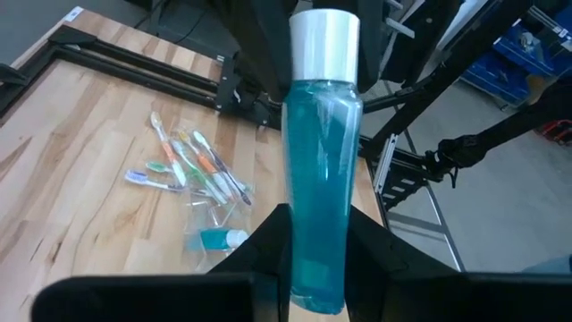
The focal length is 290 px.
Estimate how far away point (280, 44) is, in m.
0.08
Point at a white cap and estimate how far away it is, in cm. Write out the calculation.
Location: (324, 28)
Edge pixels: (291, 44), (357, 47)
Size in the image = sqrt((357 - 291)**2 + (47 - 44)**2) = 66 px
Actual size ~ 1.9 cm
Distance = focal length * actual size / size in the image = 290 * 1.9 / 66 = 8.3 cm
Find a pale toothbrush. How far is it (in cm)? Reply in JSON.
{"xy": [155, 120], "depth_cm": 54.8}
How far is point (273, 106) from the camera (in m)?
0.69
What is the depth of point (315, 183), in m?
0.08
